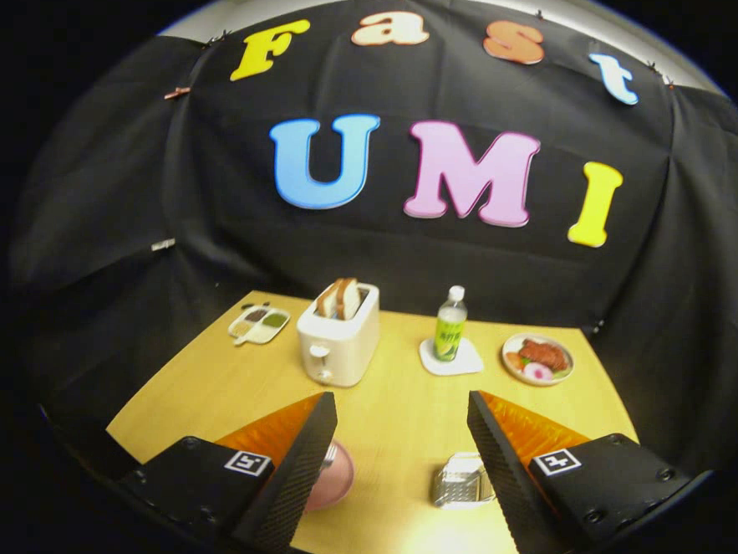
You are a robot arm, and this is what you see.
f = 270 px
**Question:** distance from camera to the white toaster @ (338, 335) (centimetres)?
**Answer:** 48.4 centimeters

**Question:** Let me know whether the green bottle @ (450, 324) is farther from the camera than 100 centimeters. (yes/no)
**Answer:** no

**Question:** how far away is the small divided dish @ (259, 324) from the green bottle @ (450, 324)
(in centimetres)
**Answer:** 53.5 centimeters

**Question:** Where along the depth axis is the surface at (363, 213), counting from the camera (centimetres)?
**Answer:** 75.3 centimeters

